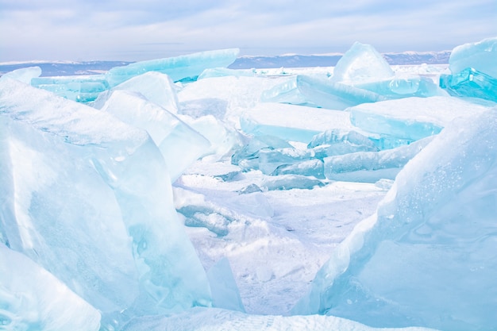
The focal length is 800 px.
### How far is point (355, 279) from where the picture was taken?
12.6 feet

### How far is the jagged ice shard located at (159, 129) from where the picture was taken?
15.3 feet

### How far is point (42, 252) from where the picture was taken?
12.5 feet

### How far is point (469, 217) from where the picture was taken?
12.3 feet

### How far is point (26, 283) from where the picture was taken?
11.8 feet

